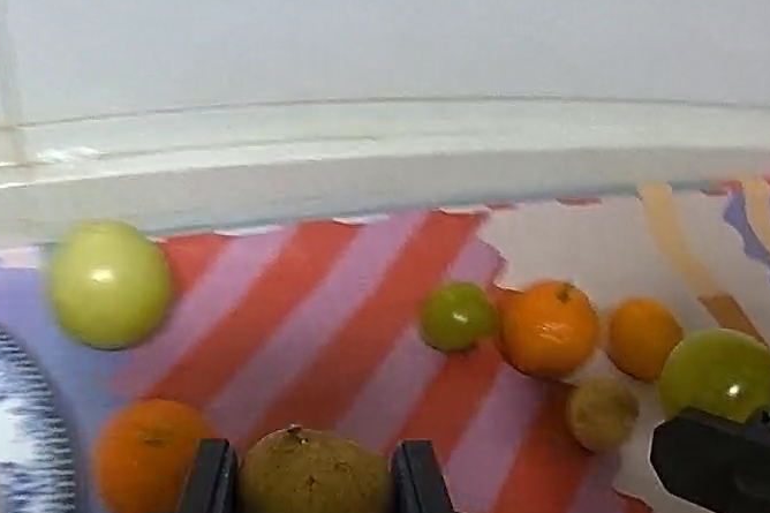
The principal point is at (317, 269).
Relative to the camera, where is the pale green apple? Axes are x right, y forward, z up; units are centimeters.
(-7.3, 24.7, -0.1)
